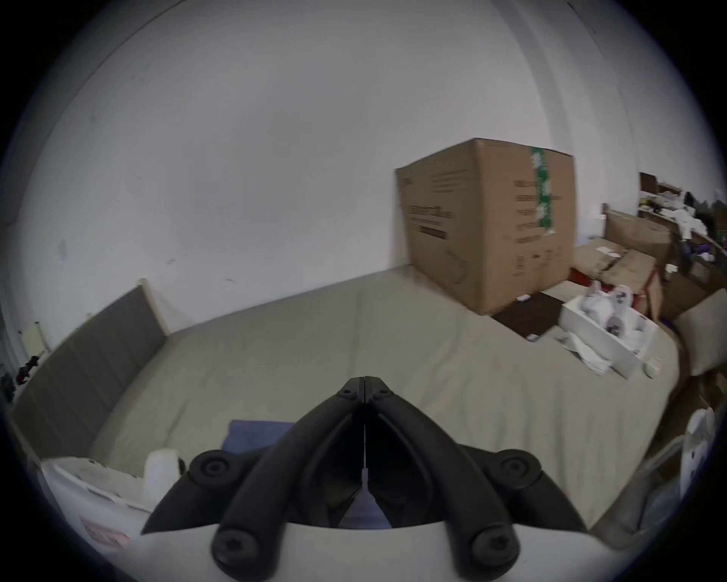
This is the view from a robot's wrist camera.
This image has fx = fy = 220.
Camera-to-point at x=441, y=199 range? Answer: 62.6 cm
how far apart the point at x=441, y=199 and the point at x=245, y=402 Answer: 80.9 cm
Which of the point at x=304, y=123 and the point at x=375, y=383 is the camera farther from? Answer: The point at x=304, y=123
Looking at this photo, what's the depth of the point at x=280, y=238? Answer: 94.9 cm
Find the depth of the point at x=316, y=174. Answer: 87.3 cm
